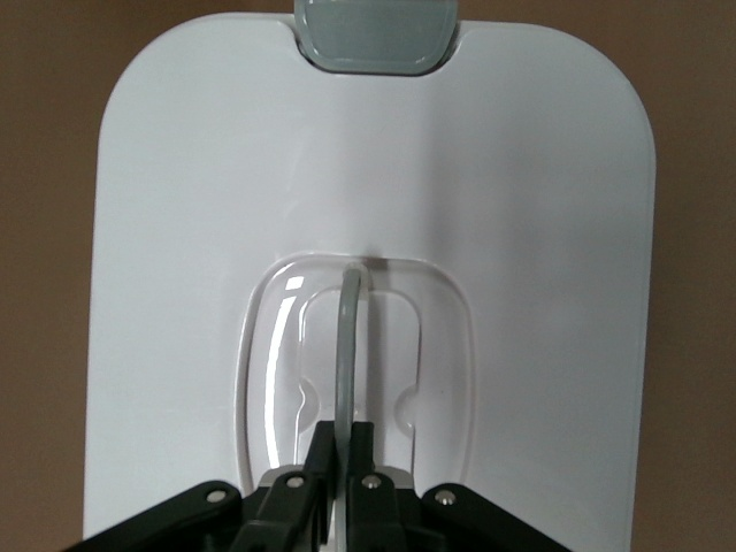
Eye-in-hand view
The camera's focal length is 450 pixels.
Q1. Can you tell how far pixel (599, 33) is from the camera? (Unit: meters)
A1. ~0.309 m.

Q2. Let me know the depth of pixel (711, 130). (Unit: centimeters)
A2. ~31.0 cm.

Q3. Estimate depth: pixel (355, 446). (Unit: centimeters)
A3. ~14.1 cm.

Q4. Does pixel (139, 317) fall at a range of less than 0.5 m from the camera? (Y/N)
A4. Y.

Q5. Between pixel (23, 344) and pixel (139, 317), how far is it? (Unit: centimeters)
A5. ~20.4 cm.

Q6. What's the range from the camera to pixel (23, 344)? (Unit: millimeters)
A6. ~331 mm.

